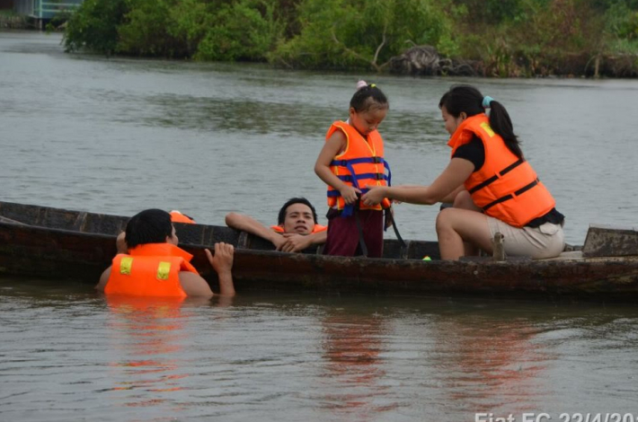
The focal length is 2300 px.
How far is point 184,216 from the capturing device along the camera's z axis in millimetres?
15917

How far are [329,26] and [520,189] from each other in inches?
2458

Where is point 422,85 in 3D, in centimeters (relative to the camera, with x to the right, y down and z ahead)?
(283, -342, 6268)

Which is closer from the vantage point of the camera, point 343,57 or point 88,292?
point 88,292

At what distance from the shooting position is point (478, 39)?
252ft

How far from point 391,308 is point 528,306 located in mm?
783

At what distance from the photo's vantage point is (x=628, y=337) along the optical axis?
1180 cm

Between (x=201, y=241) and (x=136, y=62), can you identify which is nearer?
(x=201, y=241)

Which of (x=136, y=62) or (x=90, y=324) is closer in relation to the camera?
(x=90, y=324)

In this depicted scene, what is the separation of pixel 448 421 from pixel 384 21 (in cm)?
6624

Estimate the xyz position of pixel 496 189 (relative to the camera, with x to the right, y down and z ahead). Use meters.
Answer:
(0.98, -0.12, 12.71)

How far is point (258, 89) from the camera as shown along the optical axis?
2194 inches

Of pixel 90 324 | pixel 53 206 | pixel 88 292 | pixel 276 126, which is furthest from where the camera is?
pixel 276 126

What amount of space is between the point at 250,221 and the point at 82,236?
5.06ft

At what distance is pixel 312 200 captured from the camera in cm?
2450

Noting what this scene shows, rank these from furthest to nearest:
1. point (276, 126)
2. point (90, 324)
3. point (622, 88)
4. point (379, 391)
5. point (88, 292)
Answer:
point (622, 88)
point (276, 126)
point (88, 292)
point (90, 324)
point (379, 391)

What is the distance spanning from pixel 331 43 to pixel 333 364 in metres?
64.5

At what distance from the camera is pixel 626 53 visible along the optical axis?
7692cm

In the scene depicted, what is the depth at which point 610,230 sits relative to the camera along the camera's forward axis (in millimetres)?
12925

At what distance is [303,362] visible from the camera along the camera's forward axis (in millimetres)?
10085

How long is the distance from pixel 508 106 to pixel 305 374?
133 ft

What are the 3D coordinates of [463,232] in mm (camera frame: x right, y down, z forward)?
(813, 124, 12959)

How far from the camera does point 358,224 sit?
44.1 ft
